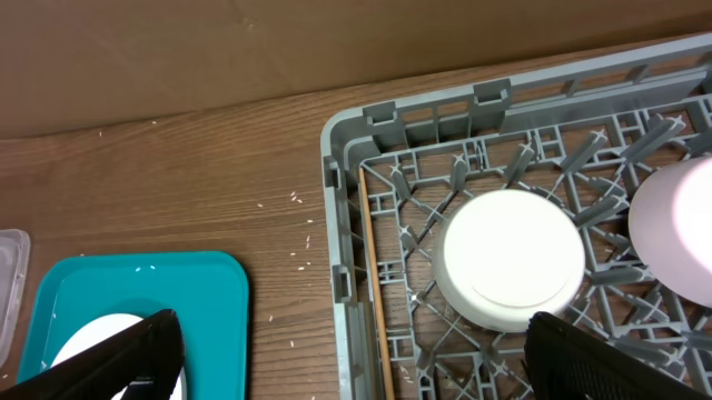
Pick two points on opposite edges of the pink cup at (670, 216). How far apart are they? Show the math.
Real size ≈ 9.4 cm
Edges: (670, 166), (670, 289)
Apparent size = 289 − 166 = 123 px
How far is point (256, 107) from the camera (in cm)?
47.7
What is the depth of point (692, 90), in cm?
33.9
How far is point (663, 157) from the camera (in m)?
0.34
